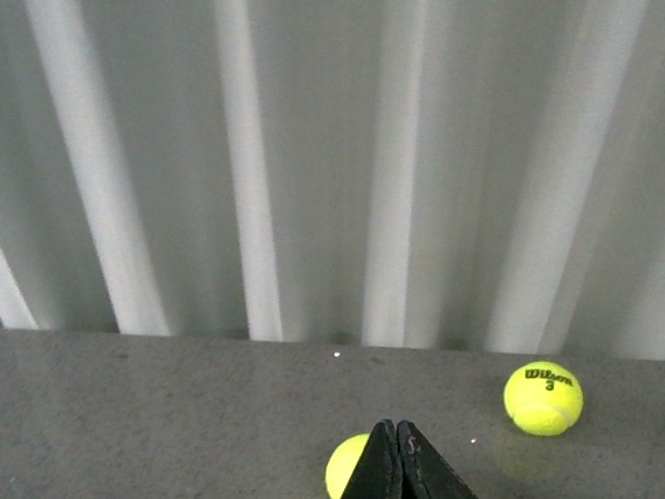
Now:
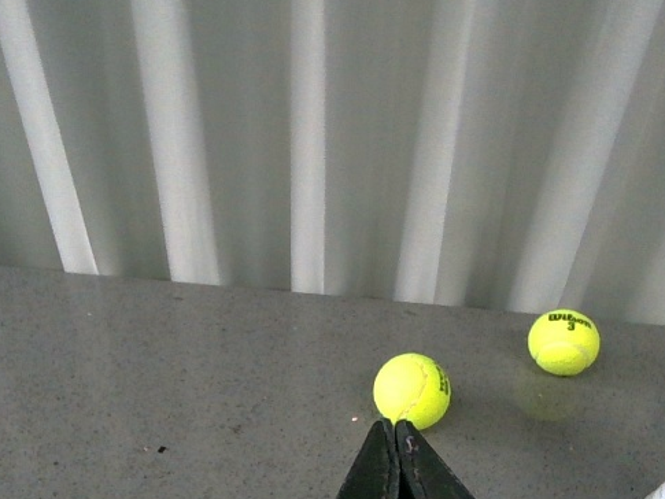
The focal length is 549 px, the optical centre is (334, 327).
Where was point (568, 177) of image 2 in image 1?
[543, 211]
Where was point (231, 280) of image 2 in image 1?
[182, 329]
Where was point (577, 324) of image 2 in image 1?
[557, 382]
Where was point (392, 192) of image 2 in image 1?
[349, 233]
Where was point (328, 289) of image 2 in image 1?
[288, 335]
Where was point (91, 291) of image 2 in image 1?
[27, 352]
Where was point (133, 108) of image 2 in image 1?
[54, 154]
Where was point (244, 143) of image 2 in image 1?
[181, 185]
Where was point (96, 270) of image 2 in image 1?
[35, 325]
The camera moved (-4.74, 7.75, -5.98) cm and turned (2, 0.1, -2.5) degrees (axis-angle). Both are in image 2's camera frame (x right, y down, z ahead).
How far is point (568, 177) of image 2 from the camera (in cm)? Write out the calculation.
In image 1: (543, 211)
Lens distortion: small
With the camera's turn undone = (543, 211) rotated by (-2, -0.1, 2.5) degrees = (545, 240)
Disparity in y = 240 - 177 = 63 px
Pixels from centre = 240 - 327 = -87 px
Depth = (focal length * move down - pixels from centre * move ahead) / disparity = (549 * 7.75 - (-87) * (-5.98)) / 63 = (4254.75 - 520.26) / 63 = 3734.49 / 63 = 59.3 cm
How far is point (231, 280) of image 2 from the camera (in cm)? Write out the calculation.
In image 1: (182, 329)
Lens distortion: small
With the camera's turn undone = (182, 329) rotated by (-2, -0.1, 2.5) degrees = (181, 342)
Disparity in y = 342 - 280 = 62 px
Pixels from centre = 342 - 327 = 15 px
Depth = (focal length * move down - pixels from centre * move ahead) / disparity = (549 * 7.75 - 15 * (-5.98)) / 62 = (4254.75 - (-89.7)) / 62 = 4344.45 / 62 = 70.1 cm
